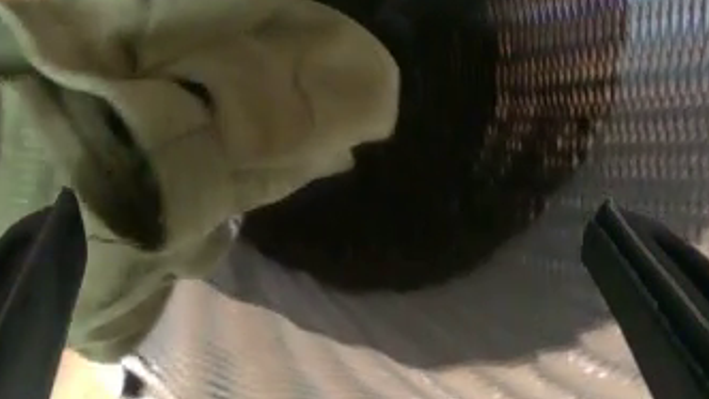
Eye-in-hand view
1. Determine whether point [545, 227] or point [652, 289] is closer to the camera.
point [652, 289]
2. From the camera, how far is point [626, 178]?
approximately 59.0 cm
3. For point [492, 203] and point [60, 240], which is farther from the camera?
point [492, 203]
4. Give an estimate of the distance between point [652, 289] and point [571, 114].
approximately 57.4 cm
5. Checking: how far is point [466, 297] from my camera right now?
approximately 55.2 cm
6. the depth at point [571, 114]?
approximately 69.4 cm
